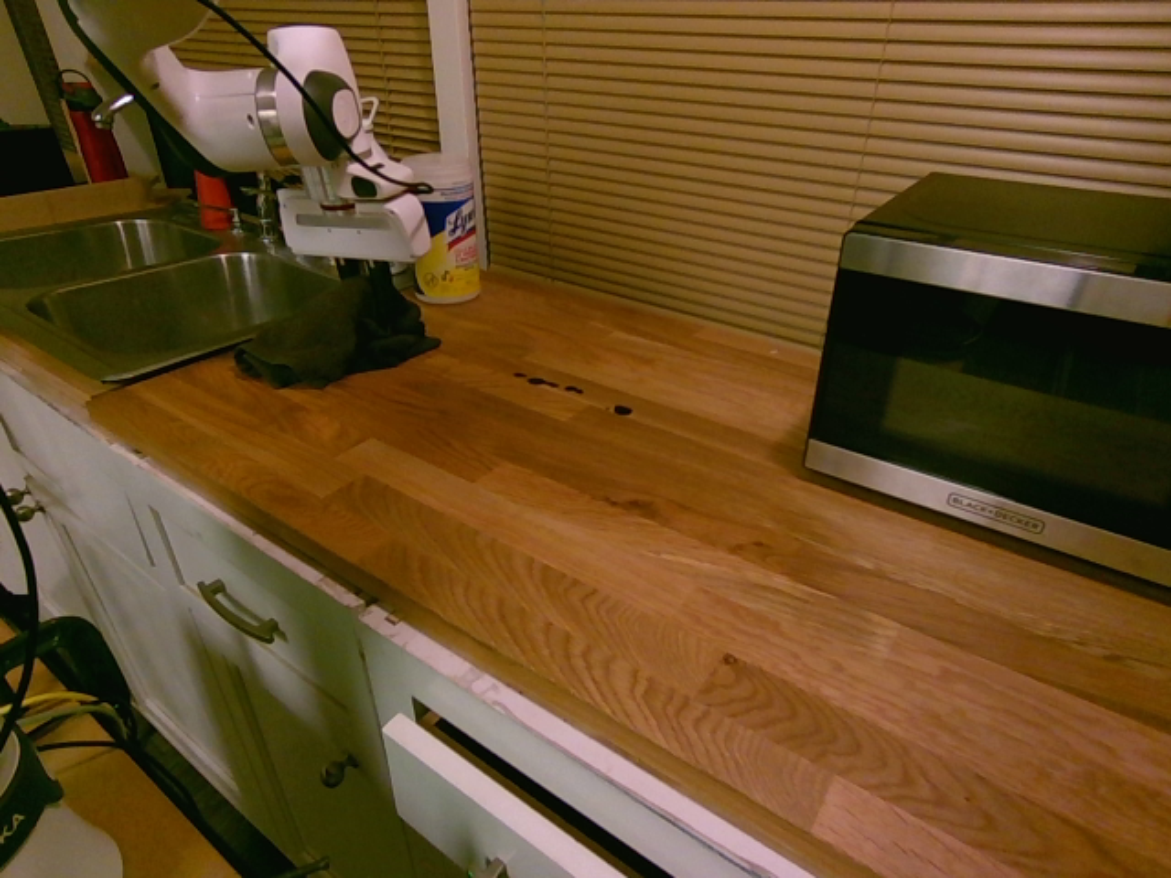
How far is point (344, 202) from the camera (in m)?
0.847
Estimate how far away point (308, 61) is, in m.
0.723
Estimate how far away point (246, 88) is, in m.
0.698
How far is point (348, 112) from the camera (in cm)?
75.0
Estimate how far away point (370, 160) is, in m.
0.840
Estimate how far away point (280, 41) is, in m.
0.737
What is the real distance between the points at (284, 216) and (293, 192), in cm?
3.4
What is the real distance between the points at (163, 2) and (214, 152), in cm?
23.5
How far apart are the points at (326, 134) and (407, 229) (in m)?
0.143
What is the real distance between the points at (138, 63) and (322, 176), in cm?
23.7
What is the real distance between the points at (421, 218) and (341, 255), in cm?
12.3
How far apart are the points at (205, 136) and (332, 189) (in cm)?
14.3
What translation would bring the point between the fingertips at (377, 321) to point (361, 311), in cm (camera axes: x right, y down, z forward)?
-1.8, -1.0, -1.3
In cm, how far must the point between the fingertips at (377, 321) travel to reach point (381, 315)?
2.7
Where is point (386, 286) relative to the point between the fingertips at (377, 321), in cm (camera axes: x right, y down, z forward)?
2.1, -3.9, -3.4
